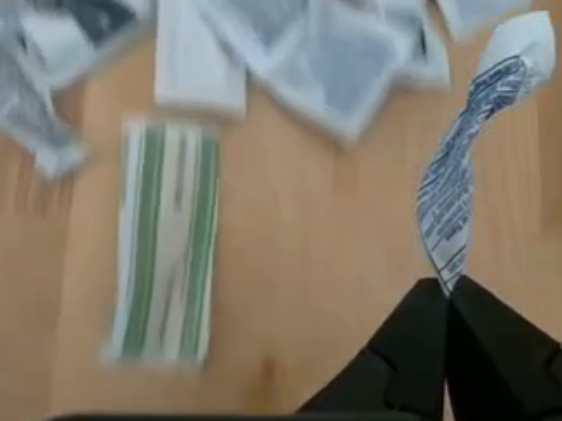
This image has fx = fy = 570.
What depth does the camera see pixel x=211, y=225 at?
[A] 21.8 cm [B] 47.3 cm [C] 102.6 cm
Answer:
[A] 21.8 cm
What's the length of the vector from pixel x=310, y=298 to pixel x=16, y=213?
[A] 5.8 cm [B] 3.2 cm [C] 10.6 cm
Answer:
[C] 10.6 cm
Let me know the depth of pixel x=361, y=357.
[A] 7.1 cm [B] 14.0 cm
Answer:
[A] 7.1 cm
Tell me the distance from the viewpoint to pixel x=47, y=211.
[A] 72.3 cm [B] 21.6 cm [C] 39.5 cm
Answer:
[B] 21.6 cm
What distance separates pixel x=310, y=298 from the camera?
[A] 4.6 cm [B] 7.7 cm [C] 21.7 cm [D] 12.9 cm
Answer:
[C] 21.7 cm
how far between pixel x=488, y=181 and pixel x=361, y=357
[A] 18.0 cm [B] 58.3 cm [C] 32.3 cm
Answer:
[A] 18.0 cm
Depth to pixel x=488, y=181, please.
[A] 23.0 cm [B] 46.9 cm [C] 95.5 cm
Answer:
[A] 23.0 cm
